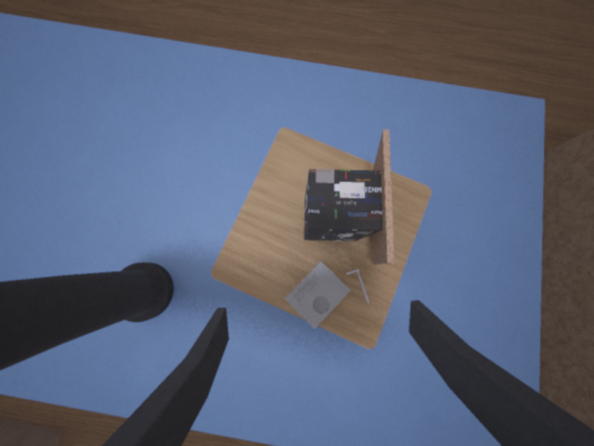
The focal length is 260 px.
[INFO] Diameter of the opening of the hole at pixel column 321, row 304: 1.0 inches
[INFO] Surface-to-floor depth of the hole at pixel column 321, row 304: 0.3 inches
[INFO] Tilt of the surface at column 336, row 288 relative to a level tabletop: 0°
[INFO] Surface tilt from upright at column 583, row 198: 0°
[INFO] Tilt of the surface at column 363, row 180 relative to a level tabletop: 0°
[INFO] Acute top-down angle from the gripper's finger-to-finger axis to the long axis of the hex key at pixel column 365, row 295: 75°
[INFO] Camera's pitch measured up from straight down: 9°
